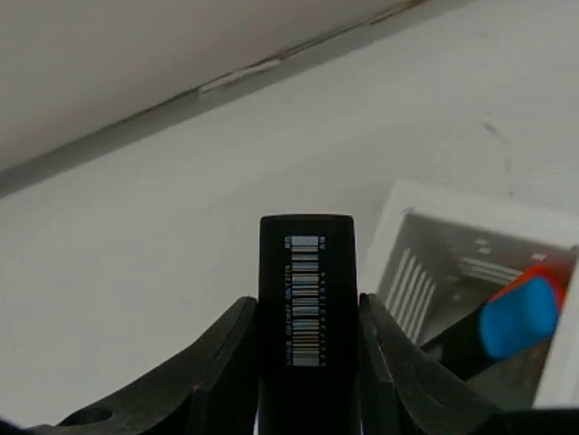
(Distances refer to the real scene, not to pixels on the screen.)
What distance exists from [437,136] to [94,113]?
0.335 m

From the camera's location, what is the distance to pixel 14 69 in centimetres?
50.1

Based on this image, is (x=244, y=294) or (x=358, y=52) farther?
(x=358, y=52)

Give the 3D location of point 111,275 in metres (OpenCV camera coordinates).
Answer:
(-0.149, 0.050, 0.485)

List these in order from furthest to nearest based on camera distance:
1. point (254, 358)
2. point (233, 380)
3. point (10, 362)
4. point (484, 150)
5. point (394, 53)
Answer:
point (10, 362) → point (394, 53) → point (484, 150) → point (254, 358) → point (233, 380)

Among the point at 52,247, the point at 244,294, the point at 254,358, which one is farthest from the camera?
the point at 52,247

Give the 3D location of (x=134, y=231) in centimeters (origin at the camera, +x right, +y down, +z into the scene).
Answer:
(-13.2, 1.3, 49.5)

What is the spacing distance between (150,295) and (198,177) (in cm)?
10.7

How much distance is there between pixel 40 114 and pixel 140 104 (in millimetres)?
93

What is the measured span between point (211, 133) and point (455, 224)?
0.308 m

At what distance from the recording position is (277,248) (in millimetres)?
138

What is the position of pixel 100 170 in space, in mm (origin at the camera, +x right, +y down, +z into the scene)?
(-177, -44, 546)

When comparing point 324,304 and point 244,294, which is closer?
point 324,304

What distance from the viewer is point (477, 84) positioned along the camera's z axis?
409 millimetres

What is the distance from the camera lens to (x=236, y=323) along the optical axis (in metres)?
0.122

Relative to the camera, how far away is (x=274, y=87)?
493 mm

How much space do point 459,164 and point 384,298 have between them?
18.0 centimetres

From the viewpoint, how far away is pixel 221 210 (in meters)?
0.462

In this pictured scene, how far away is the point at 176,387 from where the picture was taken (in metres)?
0.088

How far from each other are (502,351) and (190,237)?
0.963 feet

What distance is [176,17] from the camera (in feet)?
1.563

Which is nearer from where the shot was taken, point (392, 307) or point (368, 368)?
point (368, 368)

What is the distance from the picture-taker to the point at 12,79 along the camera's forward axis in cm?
51.0
